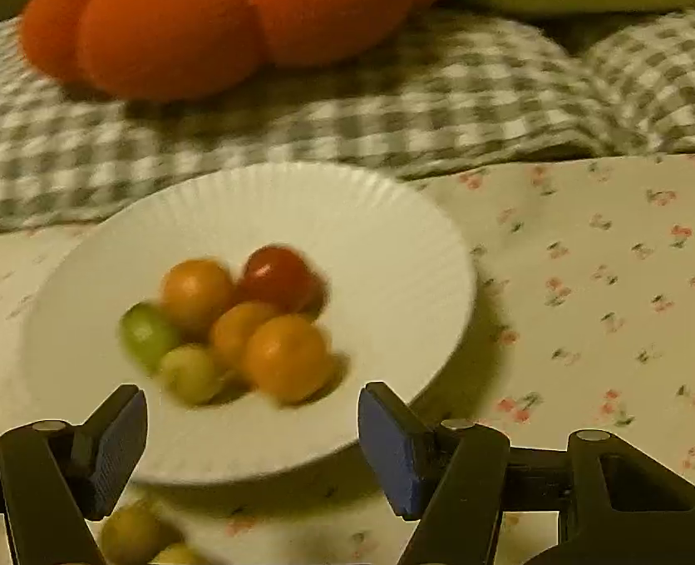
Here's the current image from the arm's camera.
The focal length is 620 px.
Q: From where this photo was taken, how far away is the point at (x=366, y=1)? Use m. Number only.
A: 0.370
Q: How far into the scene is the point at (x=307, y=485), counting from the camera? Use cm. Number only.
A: 23.6
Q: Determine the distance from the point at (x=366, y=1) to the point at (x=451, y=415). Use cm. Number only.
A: 26.3
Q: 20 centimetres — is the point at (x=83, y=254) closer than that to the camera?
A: No.
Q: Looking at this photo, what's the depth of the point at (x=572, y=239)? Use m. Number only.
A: 0.332
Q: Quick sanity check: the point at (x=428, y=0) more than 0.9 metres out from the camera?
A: No.
